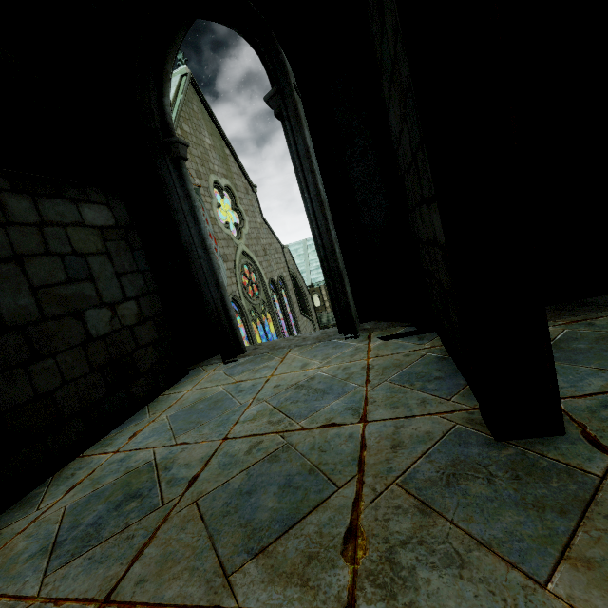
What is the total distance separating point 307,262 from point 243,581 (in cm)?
4021

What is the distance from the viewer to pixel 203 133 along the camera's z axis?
18266mm

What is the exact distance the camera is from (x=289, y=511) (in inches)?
65.1

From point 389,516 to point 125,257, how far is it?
14.1ft

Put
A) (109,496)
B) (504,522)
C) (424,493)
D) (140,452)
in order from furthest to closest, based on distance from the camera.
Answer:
(140,452) → (109,496) → (424,493) → (504,522)

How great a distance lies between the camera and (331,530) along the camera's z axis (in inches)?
58.0

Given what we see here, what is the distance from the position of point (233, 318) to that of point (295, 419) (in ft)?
8.47

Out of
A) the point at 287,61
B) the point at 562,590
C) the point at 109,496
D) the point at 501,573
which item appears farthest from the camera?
the point at 287,61

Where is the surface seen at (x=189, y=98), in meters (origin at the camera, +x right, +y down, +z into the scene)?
(-6.61, -11.88, 17.56)

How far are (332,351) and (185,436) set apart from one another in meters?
1.95

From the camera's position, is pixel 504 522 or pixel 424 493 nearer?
pixel 504 522

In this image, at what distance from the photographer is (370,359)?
3.36m

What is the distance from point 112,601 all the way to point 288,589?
0.88 m

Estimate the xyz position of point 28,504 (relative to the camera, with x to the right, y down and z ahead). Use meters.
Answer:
(-2.23, 1.62, 2.45)

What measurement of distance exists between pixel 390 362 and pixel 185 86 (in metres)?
20.1

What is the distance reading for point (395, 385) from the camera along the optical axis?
105 inches

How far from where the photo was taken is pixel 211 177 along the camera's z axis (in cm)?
1780

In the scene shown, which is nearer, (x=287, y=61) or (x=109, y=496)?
(x=109, y=496)

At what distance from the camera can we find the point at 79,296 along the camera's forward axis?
3.44m

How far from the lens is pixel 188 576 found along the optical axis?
1.45m

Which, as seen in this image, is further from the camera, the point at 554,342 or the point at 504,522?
the point at 554,342

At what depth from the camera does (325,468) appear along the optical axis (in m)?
1.90

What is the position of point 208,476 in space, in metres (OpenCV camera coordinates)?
(-0.68, 1.22, 2.15)
